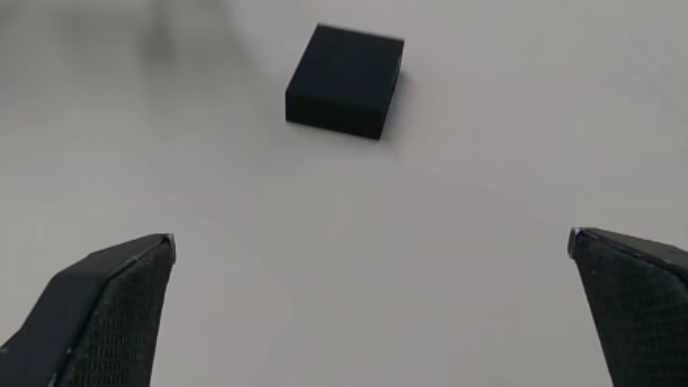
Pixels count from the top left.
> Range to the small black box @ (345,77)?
Close to 11.0in.
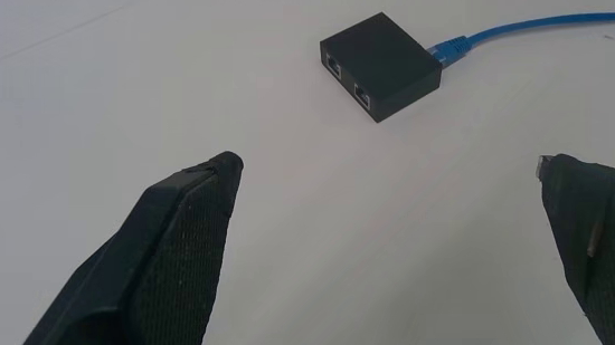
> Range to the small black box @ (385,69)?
Close to 9.4in.
